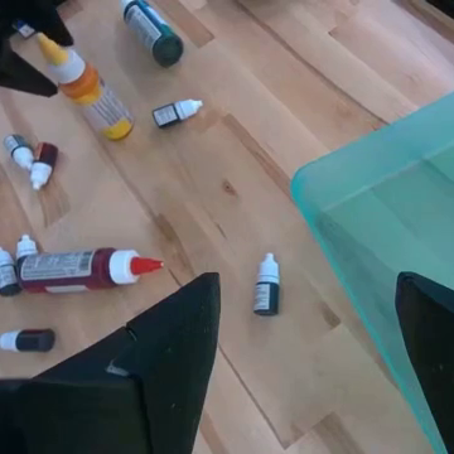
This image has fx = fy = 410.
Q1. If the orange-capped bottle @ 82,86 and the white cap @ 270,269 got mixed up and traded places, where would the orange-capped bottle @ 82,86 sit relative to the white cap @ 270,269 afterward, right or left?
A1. right

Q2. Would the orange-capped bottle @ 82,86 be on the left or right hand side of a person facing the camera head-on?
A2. right

